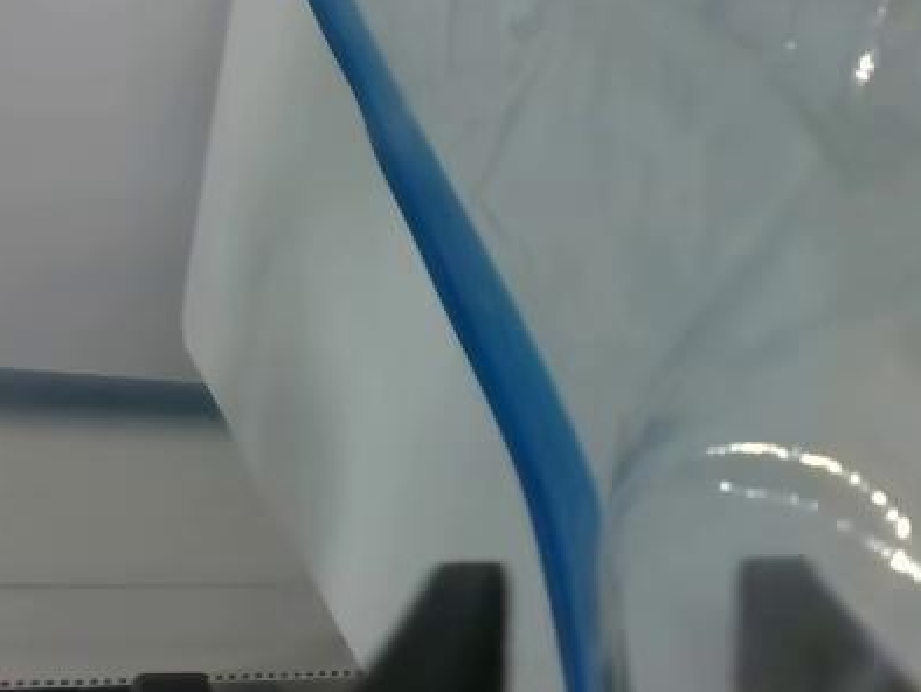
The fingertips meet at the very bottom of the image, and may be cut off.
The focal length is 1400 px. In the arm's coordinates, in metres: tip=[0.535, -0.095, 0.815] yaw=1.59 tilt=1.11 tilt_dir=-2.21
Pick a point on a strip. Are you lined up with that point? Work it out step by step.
Strip: at (459, 267)
Where the gripper would land if lowered straight down: right of the picture
Error right in the picture ≈ -0.292 m
Error up in the picture ≈ 0.103 m
Picture right, in the arm's axes = (cos(yaw), sin(yaw)) = (cos(1.59), sin(1.59)) = (-0.019, 1.000)
Picture up, in the arm's axes = (-sin(yaw), cos(yaw)) = (-1.000, -0.019)
Move = error right * picture right + error up * picture up = -0.292 * (-0.019, 1.000) + 0.103 * (-1.000, -0.019) = (-0.097, -0.294) m
Target = tip + move = (0.535, -0.095) + (-0.097, -0.294) = (0.438, -0.389) m
Distance to move = sqrt((-0.097)^2 + (-0.294)^2) = 0.310 m
Lined up (within 0.02 m)? 0.310 >= 0.02, so no
